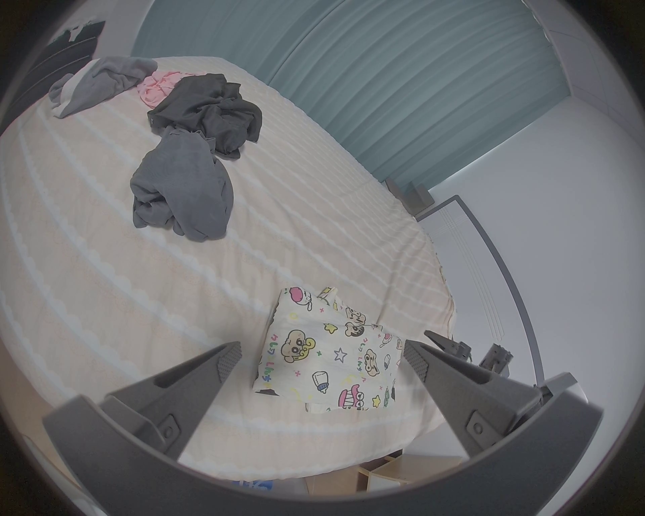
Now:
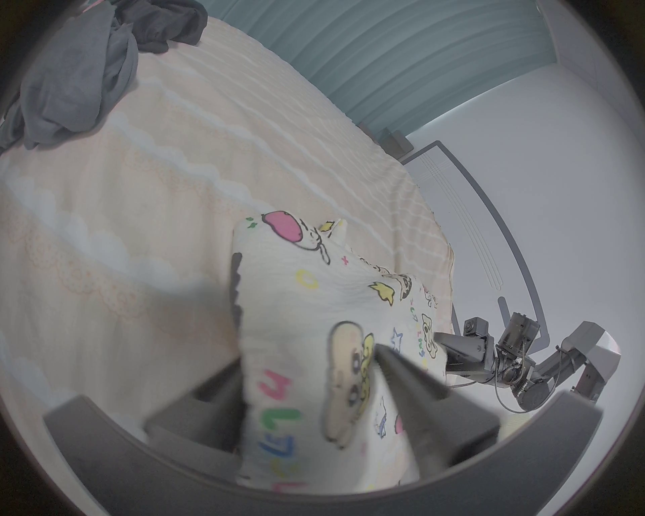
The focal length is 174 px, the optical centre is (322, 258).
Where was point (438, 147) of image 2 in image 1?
[457, 201]
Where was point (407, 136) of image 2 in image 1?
[429, 190]
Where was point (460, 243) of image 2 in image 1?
[467, 295]
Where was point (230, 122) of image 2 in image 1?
[283, 228]
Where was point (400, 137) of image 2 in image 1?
[423, 191]
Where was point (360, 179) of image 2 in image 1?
[367, 247]
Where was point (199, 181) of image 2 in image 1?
[271, 269]
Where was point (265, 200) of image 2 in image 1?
[298, 276]
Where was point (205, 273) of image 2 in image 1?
[273, 307]
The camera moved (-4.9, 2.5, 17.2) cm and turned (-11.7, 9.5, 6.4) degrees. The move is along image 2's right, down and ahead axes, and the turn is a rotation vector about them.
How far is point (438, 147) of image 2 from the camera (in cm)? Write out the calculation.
In image 1: (457, 201)
Lens distortion: too large to triangulate
Estimated depth ~ 103.2 cm
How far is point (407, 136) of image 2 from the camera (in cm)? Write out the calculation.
In image 1: (429, 190)
Lens distortion: too large to triangulate
Estimated depth ~ 126.8 cm
